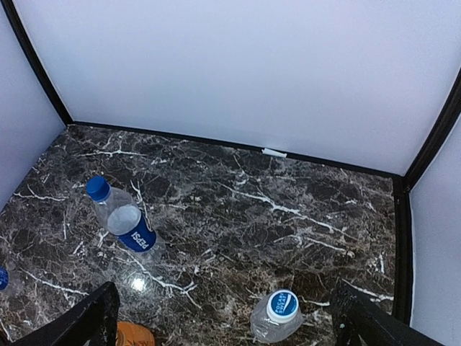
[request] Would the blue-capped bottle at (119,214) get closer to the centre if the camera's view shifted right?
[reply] no
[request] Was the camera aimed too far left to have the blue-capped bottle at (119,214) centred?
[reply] no
